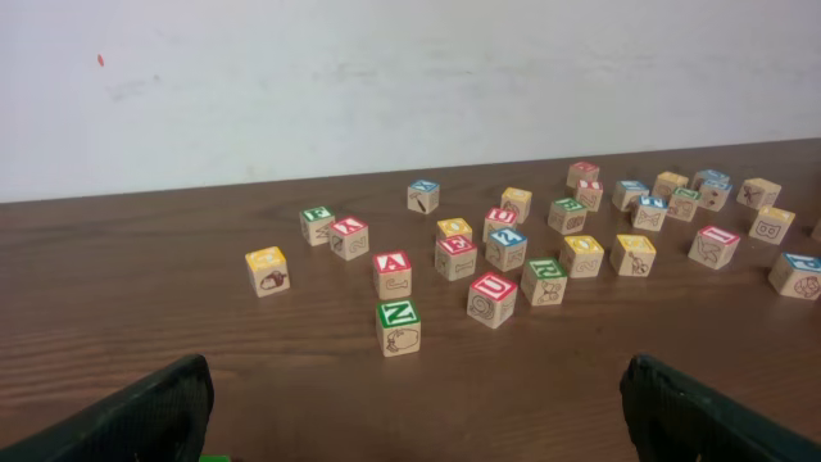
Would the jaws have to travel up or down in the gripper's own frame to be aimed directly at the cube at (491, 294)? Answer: Down
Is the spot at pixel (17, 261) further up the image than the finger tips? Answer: Yes
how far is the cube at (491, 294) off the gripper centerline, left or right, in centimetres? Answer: Right 6.3 cm
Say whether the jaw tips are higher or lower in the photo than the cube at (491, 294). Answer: Lower
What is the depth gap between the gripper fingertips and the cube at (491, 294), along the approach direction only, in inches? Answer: 8.2 in
